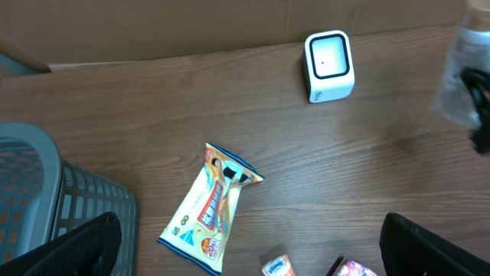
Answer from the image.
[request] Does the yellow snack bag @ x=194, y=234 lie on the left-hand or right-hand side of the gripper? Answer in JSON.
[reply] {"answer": "left"}
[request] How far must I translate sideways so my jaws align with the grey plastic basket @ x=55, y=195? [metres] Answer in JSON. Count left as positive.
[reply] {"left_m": 0.192}
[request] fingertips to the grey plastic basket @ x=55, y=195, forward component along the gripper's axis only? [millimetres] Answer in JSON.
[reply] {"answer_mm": 127}
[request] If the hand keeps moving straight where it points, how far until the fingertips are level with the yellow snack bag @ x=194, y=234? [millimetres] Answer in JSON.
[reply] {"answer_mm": 265}
